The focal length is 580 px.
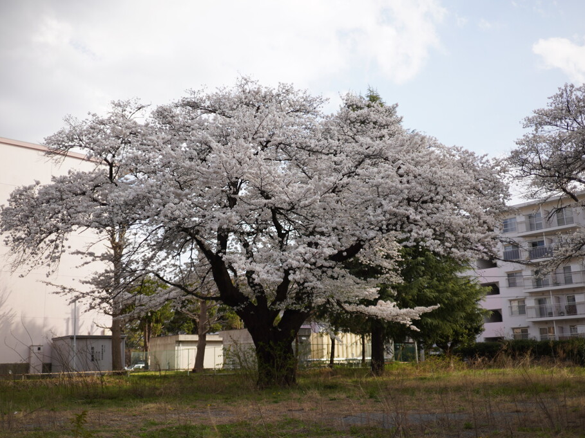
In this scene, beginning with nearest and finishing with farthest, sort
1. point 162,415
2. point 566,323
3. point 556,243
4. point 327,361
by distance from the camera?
point 162,415 < point 556,243 < point 327,361 < point 566,323

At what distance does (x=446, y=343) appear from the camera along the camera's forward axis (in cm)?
3632

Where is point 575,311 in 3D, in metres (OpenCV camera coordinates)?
(23.66, 7.77, 49.59)

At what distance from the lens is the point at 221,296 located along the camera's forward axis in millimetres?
17327

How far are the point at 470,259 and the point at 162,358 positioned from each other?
24.4 m

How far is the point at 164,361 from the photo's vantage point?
3547 centimetres

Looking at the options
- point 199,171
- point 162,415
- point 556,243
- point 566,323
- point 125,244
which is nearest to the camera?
point 162,415

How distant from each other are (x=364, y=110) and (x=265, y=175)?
237 inches

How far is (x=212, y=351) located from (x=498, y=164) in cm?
2875

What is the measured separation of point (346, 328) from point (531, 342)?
33.2ft

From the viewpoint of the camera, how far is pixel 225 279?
17205mm

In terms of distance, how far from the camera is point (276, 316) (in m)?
18.1

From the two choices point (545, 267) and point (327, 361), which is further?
point (327, 361)

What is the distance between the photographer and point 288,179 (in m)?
15.6

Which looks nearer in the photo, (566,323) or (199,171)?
(199,171)

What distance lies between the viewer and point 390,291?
75.5 feet

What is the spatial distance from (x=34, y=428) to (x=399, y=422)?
5.44 meters

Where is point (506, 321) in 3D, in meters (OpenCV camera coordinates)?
(19.42, 9.29, 53.51)

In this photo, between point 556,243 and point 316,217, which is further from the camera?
point 556,243

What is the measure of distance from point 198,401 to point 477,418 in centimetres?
695

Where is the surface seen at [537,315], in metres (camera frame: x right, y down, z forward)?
(21.36, 8.44, 51.62)

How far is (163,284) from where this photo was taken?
20.8 m

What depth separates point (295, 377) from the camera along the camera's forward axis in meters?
16.8
